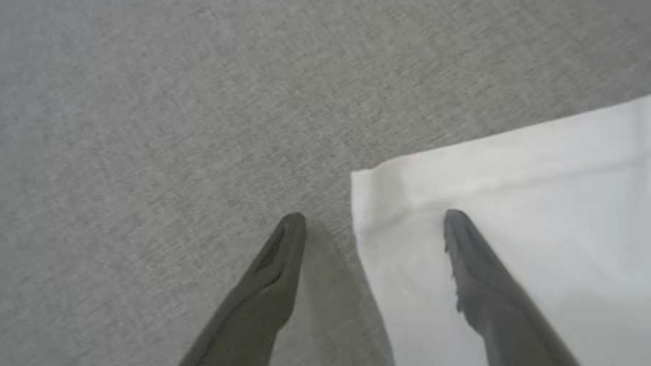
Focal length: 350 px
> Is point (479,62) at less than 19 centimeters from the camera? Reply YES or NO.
YES
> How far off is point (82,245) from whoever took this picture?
12.9 centimeters
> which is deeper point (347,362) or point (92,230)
point (92,230)
